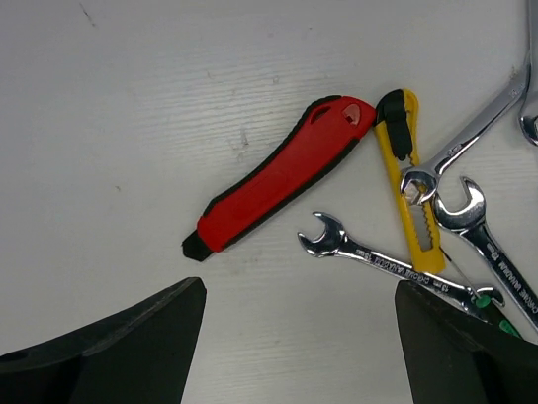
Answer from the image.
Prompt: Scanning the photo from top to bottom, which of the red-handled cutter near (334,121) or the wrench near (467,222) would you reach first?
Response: The red-handled cutter.

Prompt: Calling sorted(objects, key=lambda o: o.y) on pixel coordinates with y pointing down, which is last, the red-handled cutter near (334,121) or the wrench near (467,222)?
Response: The wrench.

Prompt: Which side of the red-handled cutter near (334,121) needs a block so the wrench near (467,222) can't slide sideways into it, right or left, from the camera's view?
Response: Right.

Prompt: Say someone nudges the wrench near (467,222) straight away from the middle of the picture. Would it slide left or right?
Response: Right.

